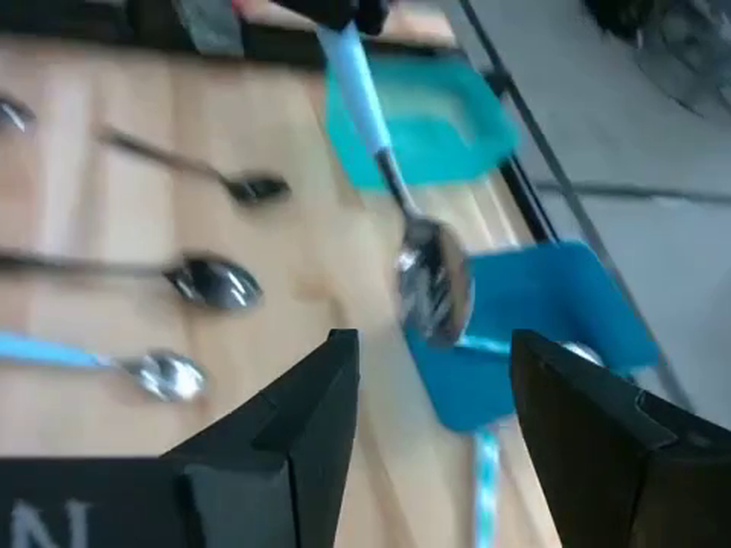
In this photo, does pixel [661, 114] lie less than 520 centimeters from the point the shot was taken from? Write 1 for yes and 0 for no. 1
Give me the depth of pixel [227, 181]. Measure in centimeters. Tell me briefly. The distance between the lens and pixel [227, 181] is 45 centimeters.
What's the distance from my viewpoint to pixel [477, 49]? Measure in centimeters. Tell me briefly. Along the camera's viewing axis, pixel [477, 49] is 243 centimeters out.
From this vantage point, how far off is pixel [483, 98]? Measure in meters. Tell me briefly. Measured from the camera, pixel [483, 98] is 0.55 meters away.
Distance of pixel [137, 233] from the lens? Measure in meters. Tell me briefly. In camera coordinates, pixel [137, 233] has a depth of 0.40 meters.
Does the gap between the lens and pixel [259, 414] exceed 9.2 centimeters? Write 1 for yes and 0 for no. 0
